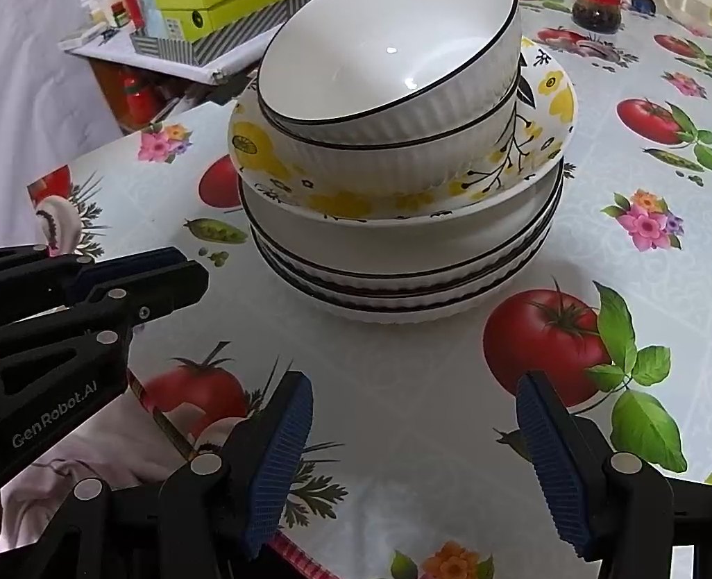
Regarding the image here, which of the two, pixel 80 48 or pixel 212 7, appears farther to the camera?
pixel 80 48

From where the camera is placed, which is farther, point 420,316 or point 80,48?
point 80,48

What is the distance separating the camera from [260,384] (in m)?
0.213

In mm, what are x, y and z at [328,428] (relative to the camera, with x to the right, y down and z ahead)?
(-14, 65, 195)

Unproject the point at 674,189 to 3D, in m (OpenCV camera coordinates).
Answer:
(0.231, -0.072, 0.242)

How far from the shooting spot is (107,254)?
11.23 inches

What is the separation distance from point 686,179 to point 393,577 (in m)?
0.328

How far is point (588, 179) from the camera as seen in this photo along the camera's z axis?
25.7cm

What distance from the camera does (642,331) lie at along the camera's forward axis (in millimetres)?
192

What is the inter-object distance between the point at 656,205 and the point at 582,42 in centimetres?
27.3

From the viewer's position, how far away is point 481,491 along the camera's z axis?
167mm

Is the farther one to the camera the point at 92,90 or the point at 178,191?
the point at 92,90

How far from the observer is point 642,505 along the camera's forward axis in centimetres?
5.7

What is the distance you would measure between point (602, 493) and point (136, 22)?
3.068ft

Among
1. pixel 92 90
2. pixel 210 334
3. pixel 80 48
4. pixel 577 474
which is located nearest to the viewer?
pixel 577 474

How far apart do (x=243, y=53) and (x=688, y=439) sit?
1.864 feet

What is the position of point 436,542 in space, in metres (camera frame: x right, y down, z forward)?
(0.031, 0.109, 0.157)

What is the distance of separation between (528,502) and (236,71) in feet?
1.698

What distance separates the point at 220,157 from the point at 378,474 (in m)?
0.270

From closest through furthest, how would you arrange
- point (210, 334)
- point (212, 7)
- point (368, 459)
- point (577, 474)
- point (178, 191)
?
point (577, 474) → point (368, 459) → point (210, 334) → point (178, 191) → point (212, 7)

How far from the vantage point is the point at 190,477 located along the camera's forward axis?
76mm

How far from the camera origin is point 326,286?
19.0 centimetres

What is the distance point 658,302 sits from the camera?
0.199m
